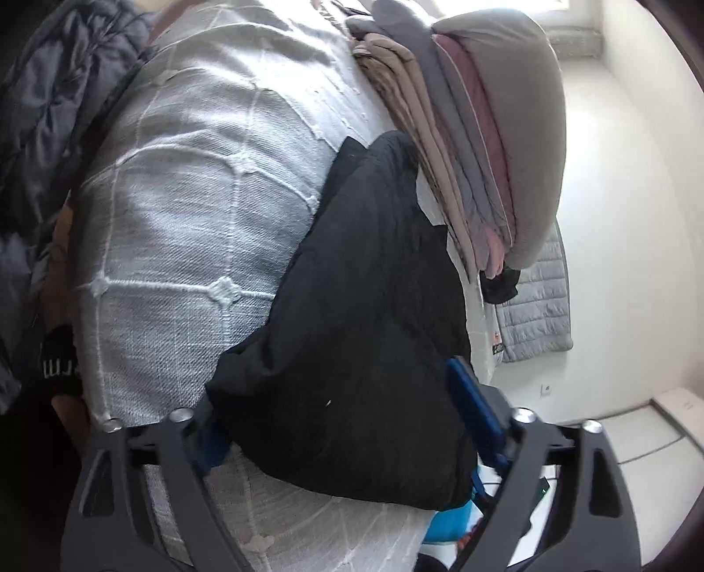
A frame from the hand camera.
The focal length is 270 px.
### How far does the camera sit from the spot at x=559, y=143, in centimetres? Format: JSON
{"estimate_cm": 48.7}

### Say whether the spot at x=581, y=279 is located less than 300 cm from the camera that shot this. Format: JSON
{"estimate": true}

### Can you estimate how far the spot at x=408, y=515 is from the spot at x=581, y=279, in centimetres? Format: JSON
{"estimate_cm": 224.8}

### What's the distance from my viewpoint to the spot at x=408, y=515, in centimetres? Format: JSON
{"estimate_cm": 24.1}

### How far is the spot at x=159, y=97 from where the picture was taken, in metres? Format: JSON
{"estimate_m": 0.095}

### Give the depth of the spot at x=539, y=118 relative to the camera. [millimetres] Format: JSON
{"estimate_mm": 444}

